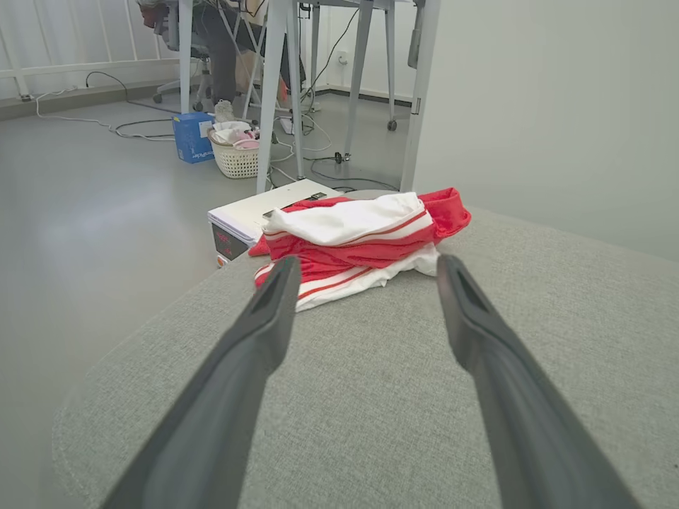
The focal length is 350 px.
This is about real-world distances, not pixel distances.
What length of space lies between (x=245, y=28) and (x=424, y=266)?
8.027ft

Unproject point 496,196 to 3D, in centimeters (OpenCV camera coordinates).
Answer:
(32.7, -12.2, 69.5)

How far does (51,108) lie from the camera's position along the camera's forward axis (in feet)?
7.287

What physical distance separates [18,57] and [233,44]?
128.1 centimetres

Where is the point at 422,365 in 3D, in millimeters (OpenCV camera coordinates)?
(62, 82, 256)

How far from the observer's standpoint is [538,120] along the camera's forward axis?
59.0 cm

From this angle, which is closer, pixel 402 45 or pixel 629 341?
pixel 629 341

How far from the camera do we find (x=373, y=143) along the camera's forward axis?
1.994 m

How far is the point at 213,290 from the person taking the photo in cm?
33.8

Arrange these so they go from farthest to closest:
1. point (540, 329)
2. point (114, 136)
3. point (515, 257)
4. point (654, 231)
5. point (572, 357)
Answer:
point (114, 136), point (654, 231), point (515, 257), point (540, 329), point (572, 357)

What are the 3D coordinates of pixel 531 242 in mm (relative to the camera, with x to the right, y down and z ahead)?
(232, -15, 403)

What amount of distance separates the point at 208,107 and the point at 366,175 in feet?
4.182

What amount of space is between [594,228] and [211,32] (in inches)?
88.80

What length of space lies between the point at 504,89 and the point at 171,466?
0.716 m

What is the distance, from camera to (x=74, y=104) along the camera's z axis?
2329mm

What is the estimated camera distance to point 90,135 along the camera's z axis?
1939 mm

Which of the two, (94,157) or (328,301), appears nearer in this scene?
(328,301)

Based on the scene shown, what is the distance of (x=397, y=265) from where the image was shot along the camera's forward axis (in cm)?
31.5

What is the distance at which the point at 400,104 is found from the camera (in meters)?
2.734

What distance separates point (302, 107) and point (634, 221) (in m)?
2.201

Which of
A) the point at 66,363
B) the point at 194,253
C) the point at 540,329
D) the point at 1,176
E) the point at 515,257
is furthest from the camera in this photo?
the point at 1,176

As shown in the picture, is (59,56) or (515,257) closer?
(515,257)

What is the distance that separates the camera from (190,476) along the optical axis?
0.055 metres
